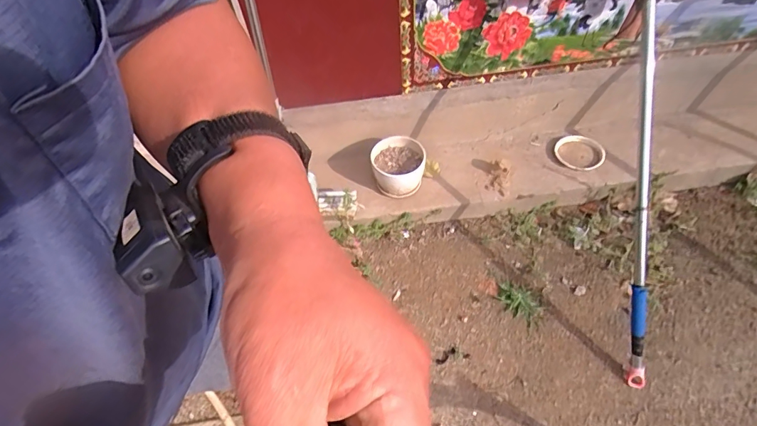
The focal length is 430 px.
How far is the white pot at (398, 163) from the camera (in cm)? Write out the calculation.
Edge pixels: (397, 135), (397, 198)
True size: about 20.9 cm
Size in the image = 198 - 135 = 63 px
Distance from the camera = focal length * true size / size in the image = 430 * 20.9 / 63 = 142.7 cm
